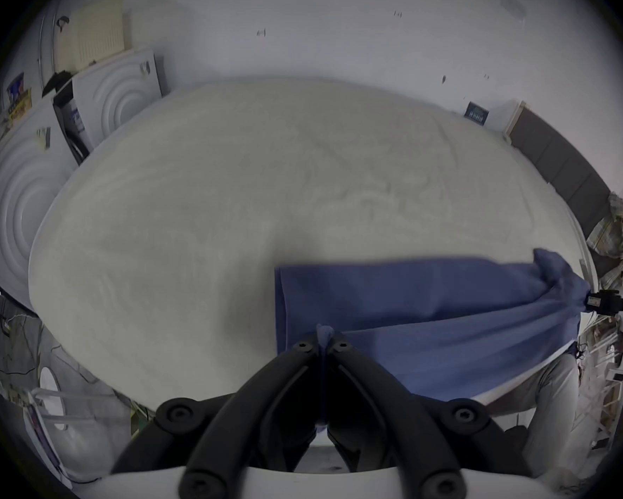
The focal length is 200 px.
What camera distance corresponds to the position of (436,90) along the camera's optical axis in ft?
2.367

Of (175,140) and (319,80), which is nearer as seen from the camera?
(175,140)

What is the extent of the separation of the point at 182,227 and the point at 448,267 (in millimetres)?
324

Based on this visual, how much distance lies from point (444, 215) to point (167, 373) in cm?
39.5

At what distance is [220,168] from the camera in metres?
0.271

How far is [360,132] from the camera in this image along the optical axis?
36.2 centimetres

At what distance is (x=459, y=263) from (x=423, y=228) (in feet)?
0.222

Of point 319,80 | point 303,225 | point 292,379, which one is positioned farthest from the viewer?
point 319,80

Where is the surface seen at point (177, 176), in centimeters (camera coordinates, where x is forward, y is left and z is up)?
(25.8, 21.3, 11.3)

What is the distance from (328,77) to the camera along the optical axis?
762 mm

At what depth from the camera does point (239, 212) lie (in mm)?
228

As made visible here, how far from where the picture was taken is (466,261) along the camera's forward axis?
0.215 metres

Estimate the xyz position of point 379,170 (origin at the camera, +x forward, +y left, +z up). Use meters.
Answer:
(0.296, -0.109, 0.128)

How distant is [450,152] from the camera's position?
0.387 meters

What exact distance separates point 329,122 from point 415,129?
0.820ft

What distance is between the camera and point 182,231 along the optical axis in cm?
20.9

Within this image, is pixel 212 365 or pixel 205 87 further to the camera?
pixel 205 87

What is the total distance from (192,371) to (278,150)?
32.0 centimetres

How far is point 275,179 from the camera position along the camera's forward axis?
0.861 feet

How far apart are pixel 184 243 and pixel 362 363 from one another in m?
0.216

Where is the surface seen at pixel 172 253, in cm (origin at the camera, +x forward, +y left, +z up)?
(19.2, 15.7, -0.5)

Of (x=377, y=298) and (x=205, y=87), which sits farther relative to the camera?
(x=205, y=87)

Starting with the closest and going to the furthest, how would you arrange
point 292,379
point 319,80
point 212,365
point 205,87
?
point 292,379
point 212,365
point 205,87
point 319,80
